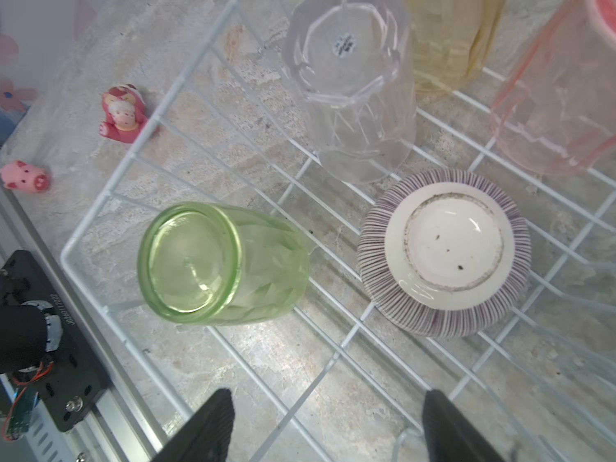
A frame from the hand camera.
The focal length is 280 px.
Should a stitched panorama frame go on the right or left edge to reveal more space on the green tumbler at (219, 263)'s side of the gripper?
left
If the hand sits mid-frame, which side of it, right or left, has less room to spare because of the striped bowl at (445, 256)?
right
